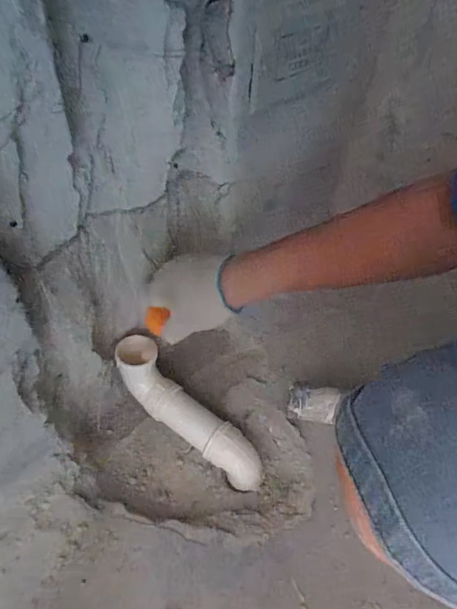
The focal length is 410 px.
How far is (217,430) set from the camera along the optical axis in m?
0.542

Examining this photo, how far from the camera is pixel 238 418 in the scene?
0.603m

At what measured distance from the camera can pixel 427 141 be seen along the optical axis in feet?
2.091

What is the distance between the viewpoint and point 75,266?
447 millimetres

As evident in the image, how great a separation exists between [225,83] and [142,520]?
500 mm

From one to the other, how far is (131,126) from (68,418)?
0.358 m

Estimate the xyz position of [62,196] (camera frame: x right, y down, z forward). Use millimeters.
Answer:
(-149, -97, 372)

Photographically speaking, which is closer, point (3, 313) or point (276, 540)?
point (3, 313)

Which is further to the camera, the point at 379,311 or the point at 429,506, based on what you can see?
the point at 379,311

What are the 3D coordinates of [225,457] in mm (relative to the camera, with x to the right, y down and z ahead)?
(-3, 200, 542)

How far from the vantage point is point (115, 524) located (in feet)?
1.584

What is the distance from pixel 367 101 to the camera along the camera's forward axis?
57.0 centimetres

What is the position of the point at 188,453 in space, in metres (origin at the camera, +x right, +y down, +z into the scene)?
(-0.055, 0.208, 0.579)

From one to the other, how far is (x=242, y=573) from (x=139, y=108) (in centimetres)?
50.1

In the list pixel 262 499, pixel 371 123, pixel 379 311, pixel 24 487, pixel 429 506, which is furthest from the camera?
pixel 379 311

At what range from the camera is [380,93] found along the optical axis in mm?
572

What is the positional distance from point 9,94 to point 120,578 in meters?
0.474

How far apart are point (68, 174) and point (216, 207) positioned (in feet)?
0.720

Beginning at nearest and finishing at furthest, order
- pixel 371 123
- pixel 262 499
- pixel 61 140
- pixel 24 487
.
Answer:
pixel 61 140 < pixel 24 487 < pixel 262 499 < pixel 371 123

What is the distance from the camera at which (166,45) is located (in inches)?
13.54

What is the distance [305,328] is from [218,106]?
1.222ft

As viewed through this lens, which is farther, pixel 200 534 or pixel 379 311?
pixel 379 311

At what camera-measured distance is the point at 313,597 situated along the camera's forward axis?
0.459 m
